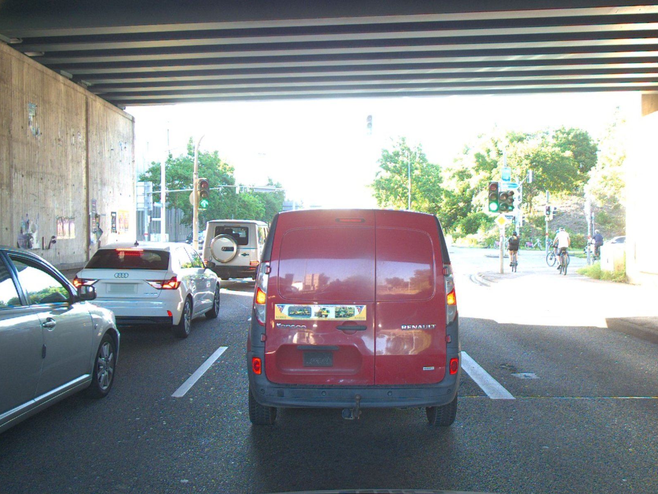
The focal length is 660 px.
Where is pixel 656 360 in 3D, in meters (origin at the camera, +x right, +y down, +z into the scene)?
(4.35, 1.43, 8.66)

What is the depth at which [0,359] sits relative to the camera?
4368mm

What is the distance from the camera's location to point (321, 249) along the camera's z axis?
5129mm

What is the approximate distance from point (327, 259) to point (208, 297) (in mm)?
7149

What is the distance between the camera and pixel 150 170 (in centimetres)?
7513

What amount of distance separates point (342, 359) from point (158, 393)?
2562mm

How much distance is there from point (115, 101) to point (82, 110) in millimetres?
3939

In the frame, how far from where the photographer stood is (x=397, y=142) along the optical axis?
74678 mm

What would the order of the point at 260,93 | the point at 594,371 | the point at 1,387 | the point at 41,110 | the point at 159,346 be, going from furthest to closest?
the point at 260,93 → the point at 41,110 → the point at 159,346 → the point at 594,371 → the point at 1,387

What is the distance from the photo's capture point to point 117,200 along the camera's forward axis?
18649mm

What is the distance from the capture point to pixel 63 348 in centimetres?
543

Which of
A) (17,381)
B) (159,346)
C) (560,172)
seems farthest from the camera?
(560,172)

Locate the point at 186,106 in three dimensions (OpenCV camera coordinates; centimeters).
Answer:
(-420, -398, 1986)

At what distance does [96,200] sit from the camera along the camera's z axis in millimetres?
17124

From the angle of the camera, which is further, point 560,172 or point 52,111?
point 560,172

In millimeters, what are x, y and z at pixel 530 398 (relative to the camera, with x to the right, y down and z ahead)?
(2039, 1458, 6649)

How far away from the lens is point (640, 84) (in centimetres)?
1685

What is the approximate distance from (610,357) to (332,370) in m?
5.33

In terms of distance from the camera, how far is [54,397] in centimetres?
520

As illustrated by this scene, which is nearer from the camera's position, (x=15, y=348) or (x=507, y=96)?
(x=15, y=348)

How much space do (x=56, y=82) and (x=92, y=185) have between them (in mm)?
2817

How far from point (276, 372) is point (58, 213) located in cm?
1130

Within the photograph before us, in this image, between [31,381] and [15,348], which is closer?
[15,348]
